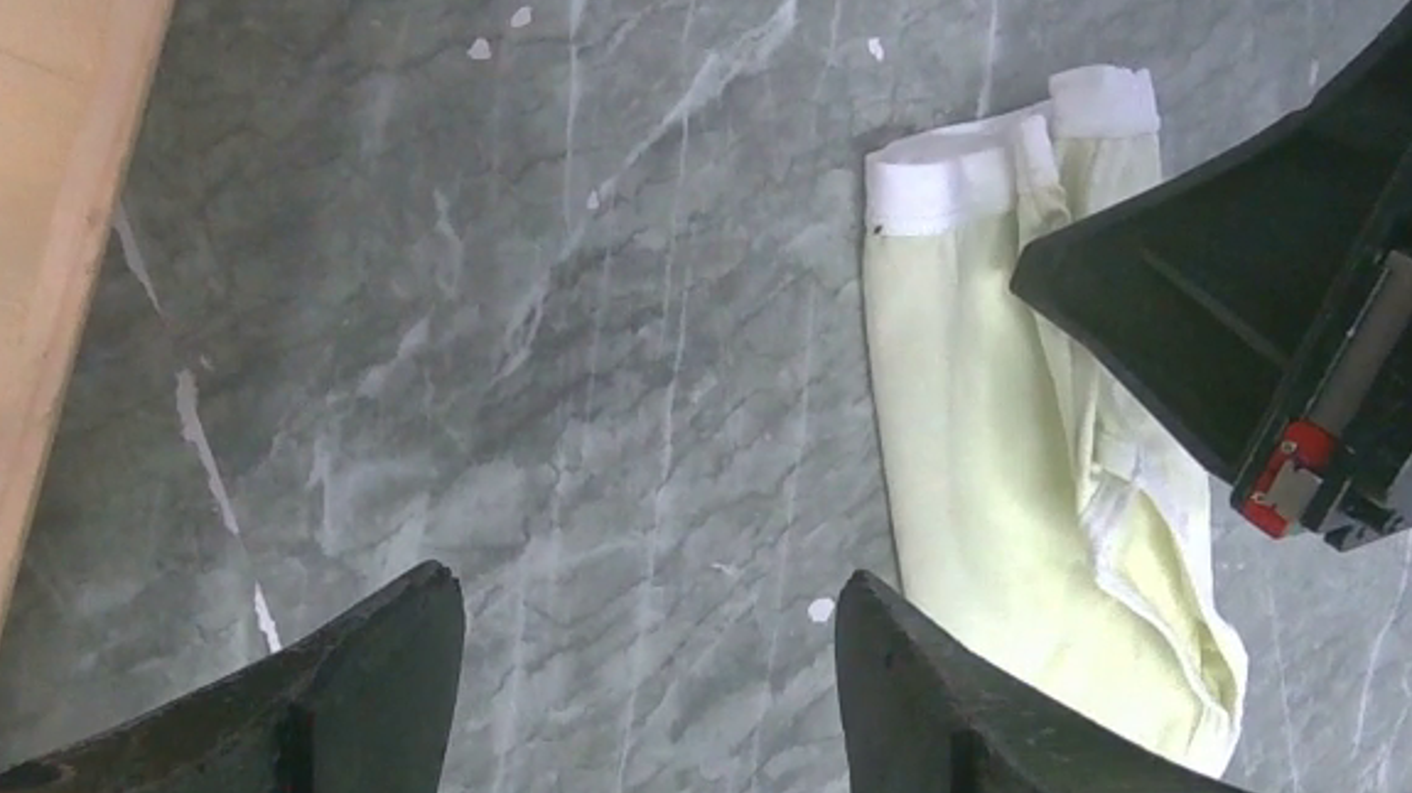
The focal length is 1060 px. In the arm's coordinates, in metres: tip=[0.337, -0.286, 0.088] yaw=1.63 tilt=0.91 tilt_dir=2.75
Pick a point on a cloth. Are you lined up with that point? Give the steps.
Cloth: pixel (1047, 489)
Going straight down, the gripper lands at: (477, 513)
Offset right in the image ≈ 0.150 m
Offset up in the image ≈ -0.001 m
Image right, in the arm's axes = (cos(yaw), sin(yaw)) = (cos(1.63), sin(1.63)) = (-0.059, 0.998)
Image up, in the arm's axes = (-sin(yaw), cos(yaw)) = (-0.998, -0.059)
Move = offset right * image right + offset up * image up = 0.150 * (-0.059, 0.998) + (-0.001) * (-0.998, -0.059) = (-0.008, 0.150) m
Target = tip + move = (0.337, -0.286) + (-0.008, 0.150) = (0.329, -0.136) m
Distance to move = sqrt((-0.008)^2 + 0.150^2) = 0.150 m
Lined up (within 0.02 m)? 0.150 >= 0.02, so no
